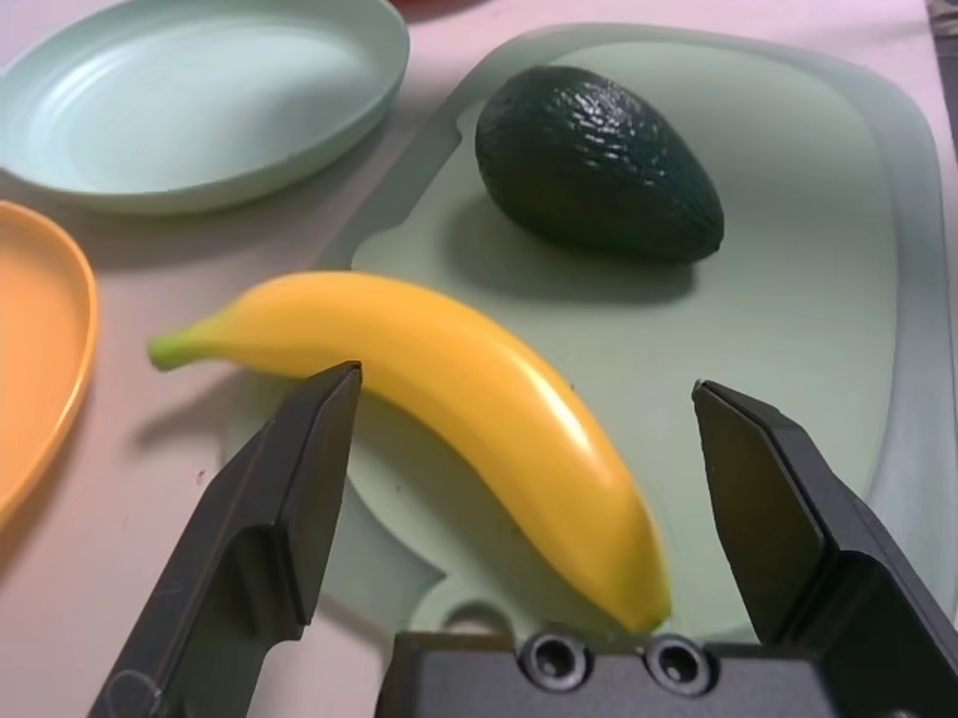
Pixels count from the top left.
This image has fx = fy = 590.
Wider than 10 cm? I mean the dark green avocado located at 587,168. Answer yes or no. No.
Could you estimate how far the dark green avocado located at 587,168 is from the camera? 20.2 cm.
